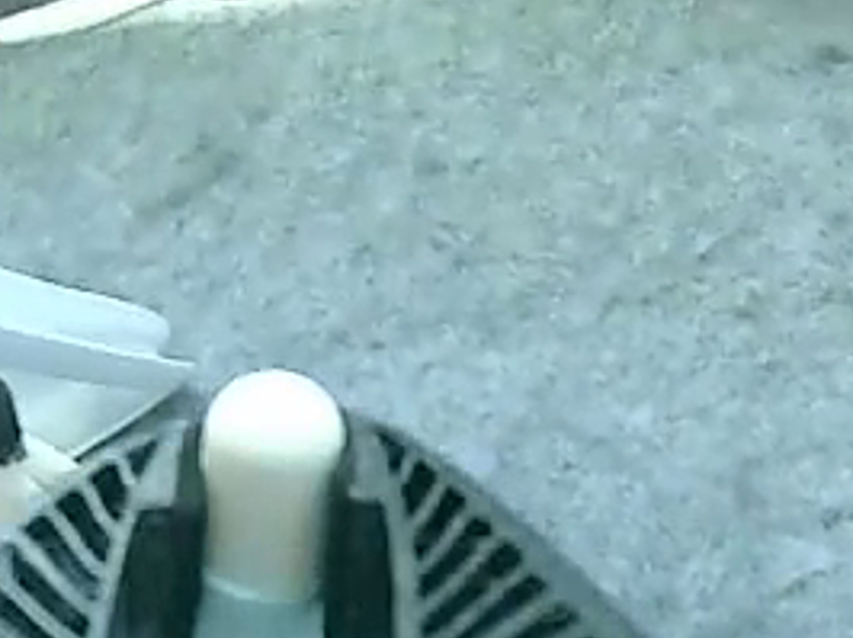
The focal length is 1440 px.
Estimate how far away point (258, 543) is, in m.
0.123
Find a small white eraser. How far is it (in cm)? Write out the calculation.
Location: (270, 444)
Endpoints: (202, 472), (329, 494)
Apparent size = sqrt((329 - 202)^2 + (494 - 472)^2) = 129 px
Actual size ≈ 1.1 cm
Depth = focal length * actual size / apparent size = 1440 * 1.1 / 129 = 12.3 cm
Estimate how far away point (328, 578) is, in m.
0.123
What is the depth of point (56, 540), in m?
0.110
